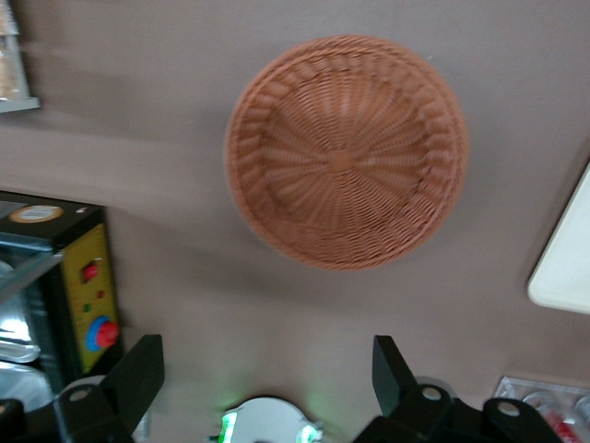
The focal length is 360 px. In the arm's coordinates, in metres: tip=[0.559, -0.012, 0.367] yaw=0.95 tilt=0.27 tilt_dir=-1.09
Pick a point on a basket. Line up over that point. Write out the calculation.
Basket: pixel (347, 143)
Where the gripper would land: (318, 162)
Gap right in the picture ≈ 0.037 m
Gap up in the picture ≈ 0.026 m
Picture right, in the arm's axes = (cos(yaw), sin(yaw)) = (cos(0.95), sin(0.95)) = (0.582, 0.813)
Picture up, in the arm's axes = (-sin(yaw), cos(yaw)) = (-0.813, 0.582)
Move = gap right × picture right + gap up × picture up = 0.037 × (0.582, 0.813) + 0.026 × (-0.813, 0.582) = (0.000, 0.045) m
New position = tip + move = (0.559, -0.012) + (0.000, 0.045) = (0.559, 0.033) m
Distance to move = √(0.000² + 0.045²) = 0.045 m
Lined up before the move (within 0.02 m)? 0.045 ≥ 0.02, so no
